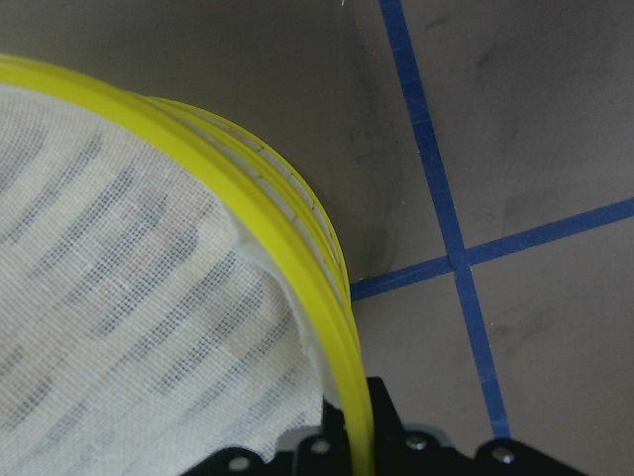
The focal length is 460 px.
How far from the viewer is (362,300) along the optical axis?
0.25m

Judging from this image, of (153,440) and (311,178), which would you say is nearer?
(153,440)

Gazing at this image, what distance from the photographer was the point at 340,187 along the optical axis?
24.0 cm

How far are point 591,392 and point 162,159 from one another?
0.875 feet

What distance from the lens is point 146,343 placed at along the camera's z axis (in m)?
0.17

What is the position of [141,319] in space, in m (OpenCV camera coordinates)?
(-0.066, 0.031, 0.166)

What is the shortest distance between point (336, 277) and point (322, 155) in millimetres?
92

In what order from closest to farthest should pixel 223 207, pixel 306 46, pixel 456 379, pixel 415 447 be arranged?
pixel 415 447
pixel 223 207
pixel 306 46
pixel 456 379

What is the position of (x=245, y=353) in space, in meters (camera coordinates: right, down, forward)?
(-0.028, 0.043, 0.166)

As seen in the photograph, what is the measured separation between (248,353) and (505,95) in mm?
177

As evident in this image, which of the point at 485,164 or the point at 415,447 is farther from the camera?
the point at 485,164

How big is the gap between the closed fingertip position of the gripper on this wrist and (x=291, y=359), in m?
0.03

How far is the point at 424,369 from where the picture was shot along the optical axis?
10.32 inches

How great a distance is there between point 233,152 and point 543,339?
210 millimetres

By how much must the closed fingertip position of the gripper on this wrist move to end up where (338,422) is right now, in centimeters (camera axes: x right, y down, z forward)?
(-0.7, -0.8, -3.3)

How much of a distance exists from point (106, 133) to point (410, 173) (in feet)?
0.48

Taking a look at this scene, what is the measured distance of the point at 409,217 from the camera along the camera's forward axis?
24.4cm

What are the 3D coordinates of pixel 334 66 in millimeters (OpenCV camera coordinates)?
(6, -84, 228)

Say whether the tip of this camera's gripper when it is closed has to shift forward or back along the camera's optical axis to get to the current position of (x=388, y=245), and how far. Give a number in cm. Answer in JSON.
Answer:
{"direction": "forward", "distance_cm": 8.7}

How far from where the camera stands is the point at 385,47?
0.741 ft

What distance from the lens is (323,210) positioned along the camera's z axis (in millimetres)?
238

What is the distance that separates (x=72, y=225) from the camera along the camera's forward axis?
15.9 cm

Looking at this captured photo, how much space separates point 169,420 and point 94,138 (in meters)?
0.10

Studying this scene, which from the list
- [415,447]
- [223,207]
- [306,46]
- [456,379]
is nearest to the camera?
[415,447]

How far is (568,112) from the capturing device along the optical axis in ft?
0.77

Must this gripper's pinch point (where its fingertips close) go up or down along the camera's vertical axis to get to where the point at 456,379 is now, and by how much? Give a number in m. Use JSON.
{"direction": "down", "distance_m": 0.023}
